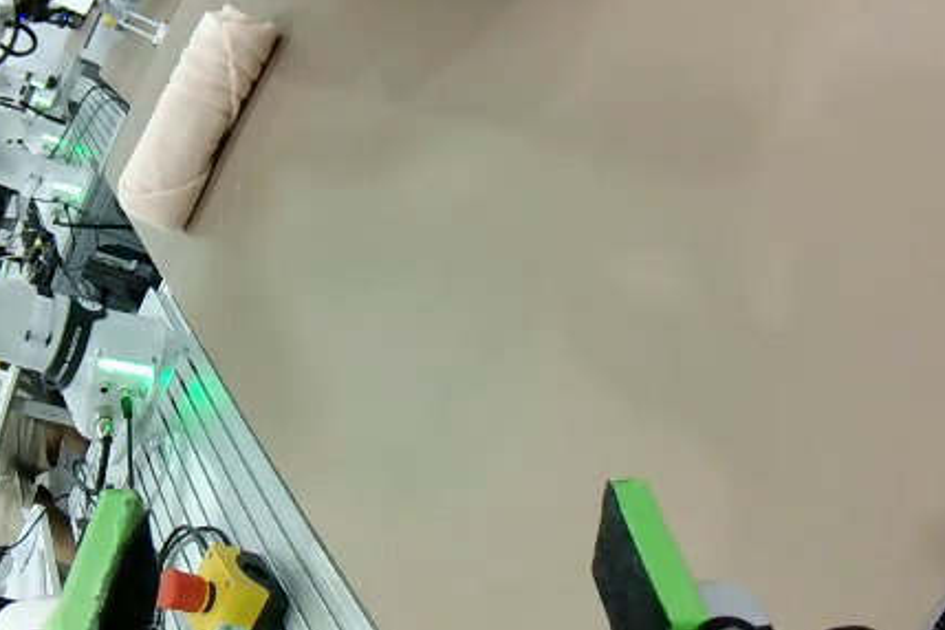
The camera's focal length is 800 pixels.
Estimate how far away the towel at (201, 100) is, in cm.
74.4
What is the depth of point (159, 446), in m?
1.007
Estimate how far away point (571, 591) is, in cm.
27.5
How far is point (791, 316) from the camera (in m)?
0.240
